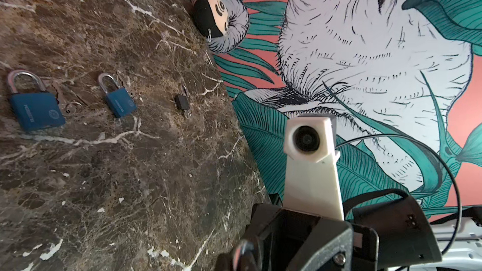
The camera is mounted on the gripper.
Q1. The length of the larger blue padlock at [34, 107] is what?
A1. The span of the larger blue padlock at [34, 107] along its longest direction is 2.6 inches.

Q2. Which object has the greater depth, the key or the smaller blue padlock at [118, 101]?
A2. Of the key and the smaller blue padlock at [118, 101], the one sitting further away is the smaller blue padlock.

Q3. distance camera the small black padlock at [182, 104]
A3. The small black padlock at [182, 104] appears at a camera distance of 18.4 inches.

